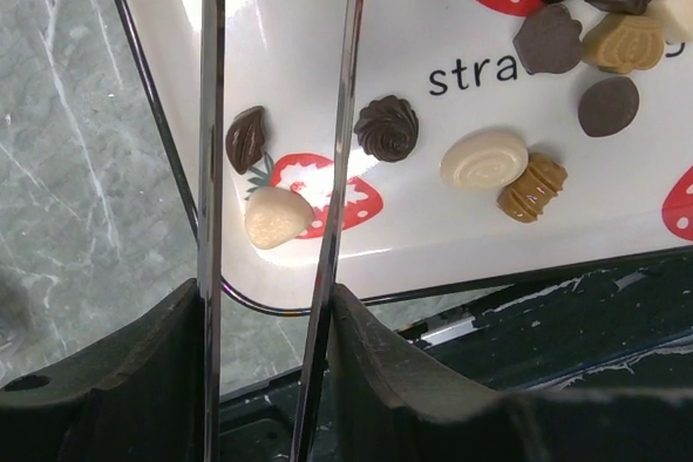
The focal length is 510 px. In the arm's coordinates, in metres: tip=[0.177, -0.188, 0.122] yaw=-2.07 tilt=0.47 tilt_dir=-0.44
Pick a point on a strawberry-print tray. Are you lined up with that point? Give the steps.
Strawberry-print tray: pixel (678, 182)
Going straight down, the gripper lands at: (283, 176)
Gap right in the picture ≈ 0.189 m
Gap up in the picture ≈ 0.004 m
Picture right, in the arm's axes = (cos(yaw), sin(yaw)) = (cos(-2.07), sin(-2.07)) = (-0.479, -0.878)
Picture up, in the arm's axes = (-sin(yaw), cos(yaw)) = (0.878, -0.479)
Move = gap right * picture right + gap up * picture up = 0.189 * (-0.479, -0.878) + 0.004 * (0.878, -0.479) = (-0.087, -0.168) m
Target = tip + move = (0.177, -0.188) + (-0.087, -0.168) = (0.090, -0.356) m
Length of the move = sqrt((-0.087)^2 + (-0.168)^2) = 0.189 m
Lined up (within 0.02 m)? 0.189 >= 0.02, so no
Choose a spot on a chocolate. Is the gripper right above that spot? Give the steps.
Chocolate: pixel (387, 117)
Going straight down, the gripper lands at: (283, 176)
Gap right in the picture ≈ 0.047 m
Gap up in the picture ≈ 0.033 m
Picture right, in the arm's axes = (cos(yaw), sin(yaw)) = (cos(-2.07), sin(-2.07)) = (-0.479, -0.878)
Picture up, in the arm's axes = (-sin(yaw), cos(yaw)) = (0.878, -0.479)
Move = gap right * picture right + gap up * picture up = 0.047 * (-0.479, -0.878) + 0.033 * (0.878, -0.479) = (0.006, -0.057) m
Target = tip + move = (0.177, -0.188) + (0.006, -0.057) = (0.183, -0.245) m
Length of the move = sqrt(0.006^2 + (-0.057)^2) = 0.057 m
Lined up (within 0.02 m)? 0.057 >= 0.02, so no
